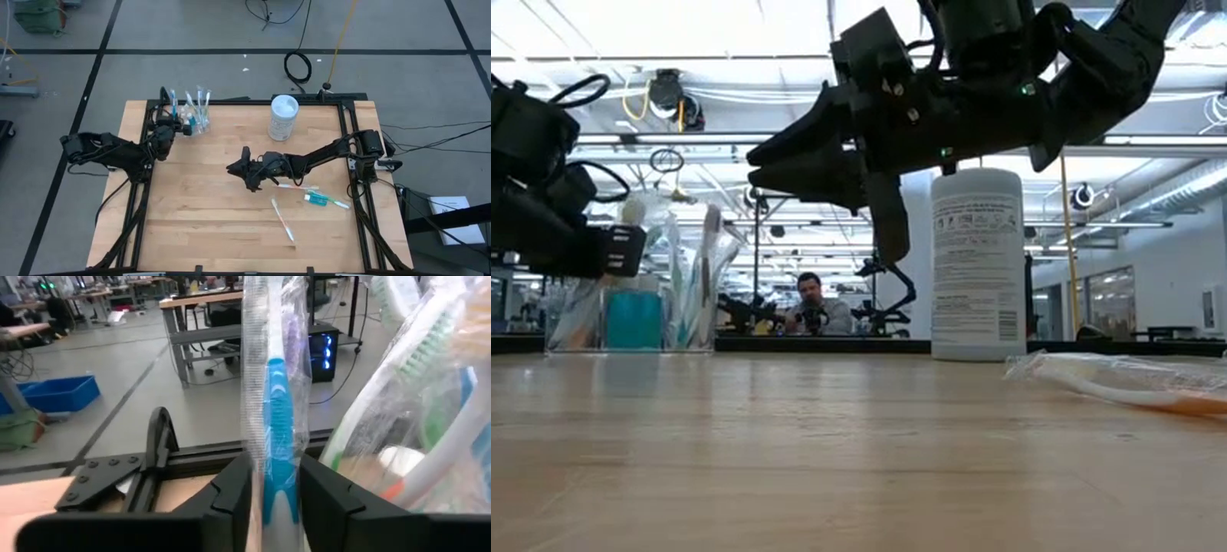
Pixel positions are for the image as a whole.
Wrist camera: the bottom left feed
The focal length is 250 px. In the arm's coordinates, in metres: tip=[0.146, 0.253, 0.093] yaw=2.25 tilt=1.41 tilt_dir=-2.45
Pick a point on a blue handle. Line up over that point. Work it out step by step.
Blue handle: pixel (276, 406)
Spot straight below the gripper: (270, 459)
Error right in the picture: about 0.003 m
Error up in the picture: about -0.001 m
Picture right, in the arm's axes = (cos(yaw), sin(yaw)) = (cos(2.25), sin(2.25)) = (-0.628, 0.778)
Picture up, in the arm's axes = (-sin(yaw), cos(yaw)) = (-0.778, -0.628)
Move = error right * picture right + error up * picture up = 0.003 * (-0.628, 0.778) + (-0.001) * (-0.778, -0.628) = (-0.001, 0.003) m
Goal = tip + move = (0.146, 0.253) + (-0.001, 0.003) = (0.145, 0.256) m
Distance to move = sqrt((-0.001)^2 + 0.003^2) = 0.003 m
Lined up before moving (within 0.02 m)? 0.003 < 0.02, so yes
